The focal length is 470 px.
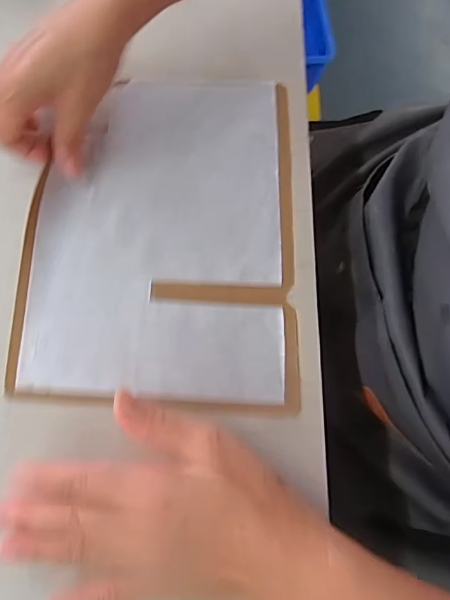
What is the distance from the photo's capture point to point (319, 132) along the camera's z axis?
49.5cm

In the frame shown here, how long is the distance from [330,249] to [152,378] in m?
0.213

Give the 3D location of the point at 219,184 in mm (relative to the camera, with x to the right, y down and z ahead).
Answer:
(-6, -94, 350)

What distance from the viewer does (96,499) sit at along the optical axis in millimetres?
290

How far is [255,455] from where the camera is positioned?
30.0cm

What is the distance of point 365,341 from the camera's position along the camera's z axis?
1.294 ft

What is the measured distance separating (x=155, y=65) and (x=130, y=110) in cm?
4.4

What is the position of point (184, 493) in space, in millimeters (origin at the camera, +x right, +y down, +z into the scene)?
(-25, 95, 284)

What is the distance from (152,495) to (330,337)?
211 mm

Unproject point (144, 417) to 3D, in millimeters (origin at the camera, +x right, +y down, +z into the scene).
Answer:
(-49, 60, 293)

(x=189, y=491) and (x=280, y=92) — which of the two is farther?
(x=280, y=92)

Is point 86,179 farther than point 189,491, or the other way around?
point 86,179

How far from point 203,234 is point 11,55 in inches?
7.07

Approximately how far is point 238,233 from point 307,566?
19.3 centimetres

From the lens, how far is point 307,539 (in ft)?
0.945

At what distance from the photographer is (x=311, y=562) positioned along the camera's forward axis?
11.12 inches

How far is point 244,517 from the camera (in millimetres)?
284

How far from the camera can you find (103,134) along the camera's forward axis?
13.45 inches

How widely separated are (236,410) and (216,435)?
38 millimetres

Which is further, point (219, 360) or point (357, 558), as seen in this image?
point (219, 360)

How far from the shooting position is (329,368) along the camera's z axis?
434 millimetres
